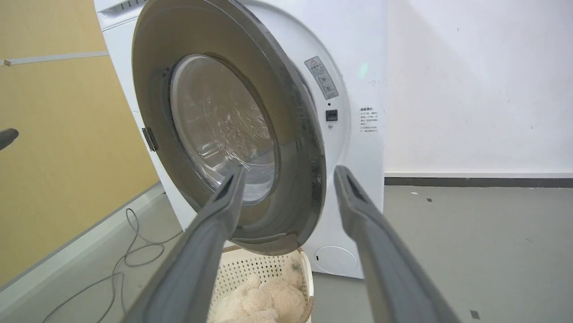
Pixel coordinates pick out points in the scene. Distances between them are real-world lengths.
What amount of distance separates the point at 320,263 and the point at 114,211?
103.9cm

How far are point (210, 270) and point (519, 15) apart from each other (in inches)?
42.59

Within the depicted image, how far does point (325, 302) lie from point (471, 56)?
932 mm

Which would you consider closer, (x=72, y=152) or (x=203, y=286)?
(x=203, y=286)

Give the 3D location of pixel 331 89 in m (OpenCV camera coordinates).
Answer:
(0.089, -0.138, 0.420)

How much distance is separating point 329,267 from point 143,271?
0.688 meters

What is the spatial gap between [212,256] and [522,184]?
1.257 meters

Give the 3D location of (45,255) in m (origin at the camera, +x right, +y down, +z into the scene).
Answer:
(-0.953, 0.373, 0.806)

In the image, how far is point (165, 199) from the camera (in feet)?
4.123

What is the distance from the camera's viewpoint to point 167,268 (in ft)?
0.203

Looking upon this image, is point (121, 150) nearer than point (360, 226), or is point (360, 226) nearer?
point (360, 226)

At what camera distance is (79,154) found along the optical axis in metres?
0.913

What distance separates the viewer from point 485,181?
0.882 metres

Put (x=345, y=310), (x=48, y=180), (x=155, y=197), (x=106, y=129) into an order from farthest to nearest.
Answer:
1. (x=155, y=197)
2. (x=106, y=129)
3. (x=48, y=180)
4. (x=345, y=310)

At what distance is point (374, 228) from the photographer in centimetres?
7.5

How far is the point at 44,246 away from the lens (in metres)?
0.806

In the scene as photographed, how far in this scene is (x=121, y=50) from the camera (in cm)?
50.0

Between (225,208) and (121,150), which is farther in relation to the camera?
(121,150)

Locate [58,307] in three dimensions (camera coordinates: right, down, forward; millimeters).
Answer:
(-778, 503, 687)

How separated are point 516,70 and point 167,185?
1216mm

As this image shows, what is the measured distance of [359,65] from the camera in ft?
1.220

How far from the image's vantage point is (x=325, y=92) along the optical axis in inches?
16.82

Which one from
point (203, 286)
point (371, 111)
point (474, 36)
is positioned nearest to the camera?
point (203, 286)
